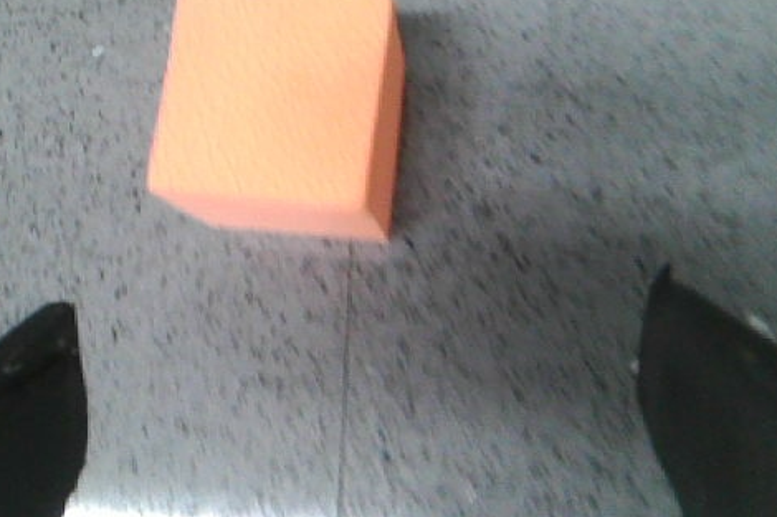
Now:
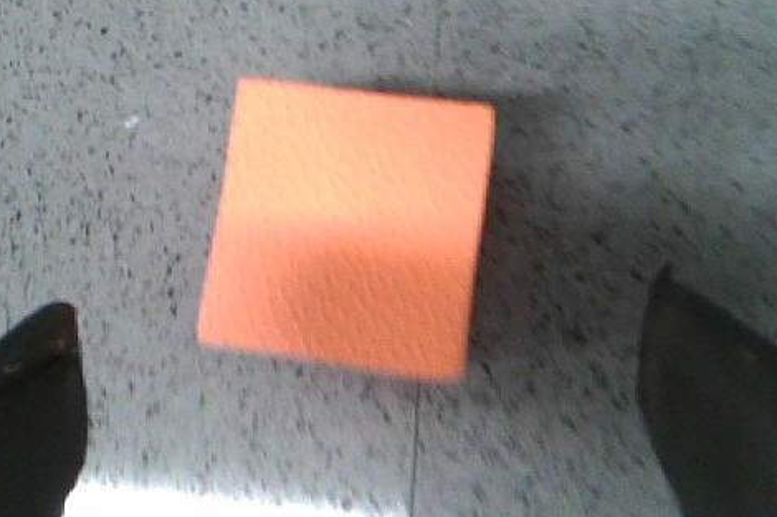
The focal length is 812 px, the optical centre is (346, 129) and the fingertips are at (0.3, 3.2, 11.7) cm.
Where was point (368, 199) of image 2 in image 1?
[287, 68]
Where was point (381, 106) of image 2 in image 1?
out of view
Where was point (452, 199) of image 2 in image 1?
[356, 64]
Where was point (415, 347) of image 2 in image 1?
[326, 182]
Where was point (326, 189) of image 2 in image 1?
[252, 62]
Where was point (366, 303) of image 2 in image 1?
[285, 149]
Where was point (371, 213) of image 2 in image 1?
[289, 79]
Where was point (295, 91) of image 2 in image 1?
out of view
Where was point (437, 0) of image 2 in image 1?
out of view
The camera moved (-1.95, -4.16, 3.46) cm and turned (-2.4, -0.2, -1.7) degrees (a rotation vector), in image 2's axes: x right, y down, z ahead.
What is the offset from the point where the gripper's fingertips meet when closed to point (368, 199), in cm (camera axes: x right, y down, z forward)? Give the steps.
Match in image 1: (287, 68)
Lens distortion: small
Without the rotation = (287, 68) rotated by (2.4, 0.2, 1.7) degrees = (292, 32)
Parallax in y = 32 - 199 = -167 px
Pixels from centre = 32 - 129 = -97 px
Depth = (focal length * move down - pixels from centre * move ahead) / parallax = (812 * (-4.16) - (-97) * 3.46) / (-167) = (-3377.92 - (-335.62)) / (-167) = -3042.3 / (-167) = 18.2 cm
Right of the camera = (x - centre x) * depth / focal length = (368 - 346) * 18.2 / 812 = 0.5 cm
Down from the camera = (y - centre y) * depth / focal length = (199 - 129) * 18.2 / 812 = 1.6 cm
From the fingertips = (right, down, depth) - fingertips = (0.5, 1.6, 18.2) - (0.3, 3.2, 11.7) = (0.2, -1.6, 6.5) cm
Is that point where the fingertips would close? no
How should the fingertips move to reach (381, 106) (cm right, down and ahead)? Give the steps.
Match in image 1: out of view, so can't triangulate
Estimated depth: about 18.8 cm
Right of the camera = (x - centre x) * depth / focal length = (381 - 346) * 18.8 / 812 = 0.8 cm
Down from the camera = (y - centre y) * depth / focal length = (106 - 129) * 18.8 / 812 = -0.5 cm
From the fingertips = (right, down, depth) - fingertips = (0.8, -0.5, 18.8) - (0.3, 3.2, 11.7) = (0.5, -3.7, 7.1) cm
Is that point where the fingertips would close? no
